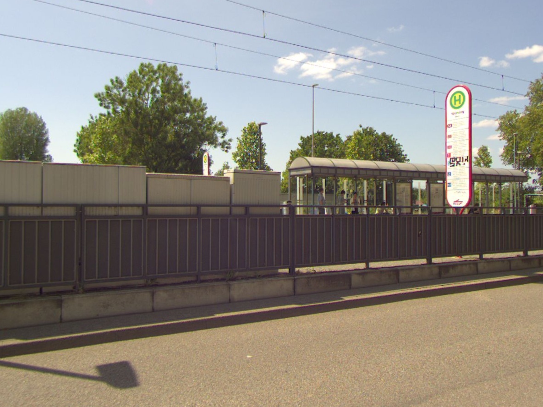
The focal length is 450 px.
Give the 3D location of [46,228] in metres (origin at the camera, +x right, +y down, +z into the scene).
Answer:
(-2.43, 0.26, 4.75)

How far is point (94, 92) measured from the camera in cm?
4724

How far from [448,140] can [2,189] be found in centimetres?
757

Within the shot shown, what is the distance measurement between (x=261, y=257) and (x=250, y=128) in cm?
3499

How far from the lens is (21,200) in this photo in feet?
15.4

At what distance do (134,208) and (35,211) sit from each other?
1.07 metres

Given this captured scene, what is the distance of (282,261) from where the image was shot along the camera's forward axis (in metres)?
6.36

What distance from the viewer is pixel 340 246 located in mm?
6870

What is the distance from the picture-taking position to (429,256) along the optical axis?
8372 millimetres

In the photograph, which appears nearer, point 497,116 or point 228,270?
point 228,270

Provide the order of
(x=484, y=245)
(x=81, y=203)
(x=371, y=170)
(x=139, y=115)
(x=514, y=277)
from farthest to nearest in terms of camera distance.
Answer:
(x=139, y=115) → (x=371, y=170) → (x=484, y=245) → (x=514, y=277) → (x=81, y=203)

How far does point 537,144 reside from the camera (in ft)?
177

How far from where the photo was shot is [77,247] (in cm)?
497

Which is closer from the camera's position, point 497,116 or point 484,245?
point 484,245

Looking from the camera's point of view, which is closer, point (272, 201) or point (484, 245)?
point (272, 201)

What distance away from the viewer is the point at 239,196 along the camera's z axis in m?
6.07

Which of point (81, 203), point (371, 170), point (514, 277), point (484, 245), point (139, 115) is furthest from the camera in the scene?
point (139, 115)

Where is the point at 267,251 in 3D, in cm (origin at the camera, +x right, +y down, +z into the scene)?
(-6, 64, 626)

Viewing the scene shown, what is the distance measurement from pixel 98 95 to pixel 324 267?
4619cm

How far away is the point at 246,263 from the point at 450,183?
15.8 ft

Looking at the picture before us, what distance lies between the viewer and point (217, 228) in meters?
5.83

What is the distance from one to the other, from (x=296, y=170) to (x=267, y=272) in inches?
590

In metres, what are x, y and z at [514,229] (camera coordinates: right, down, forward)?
(4.83, 0.50, 9.22)
